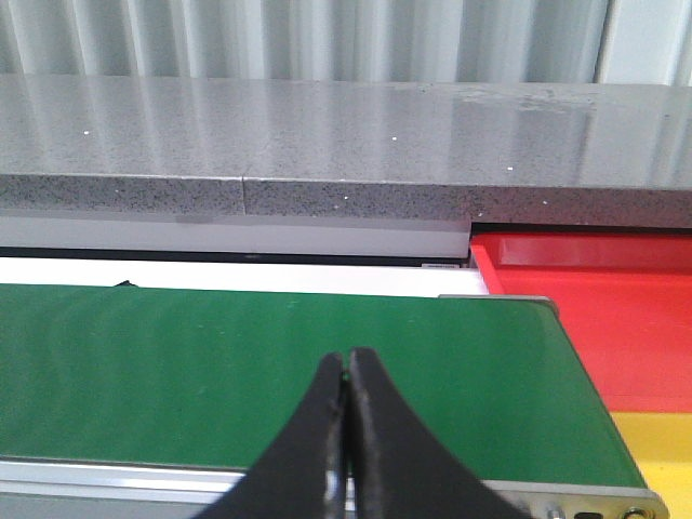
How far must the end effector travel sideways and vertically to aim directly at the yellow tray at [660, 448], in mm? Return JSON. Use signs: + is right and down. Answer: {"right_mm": 185, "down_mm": 154}
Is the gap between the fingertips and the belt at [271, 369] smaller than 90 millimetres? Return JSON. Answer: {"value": false}
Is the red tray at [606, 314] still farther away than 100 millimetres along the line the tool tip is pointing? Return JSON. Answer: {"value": true}
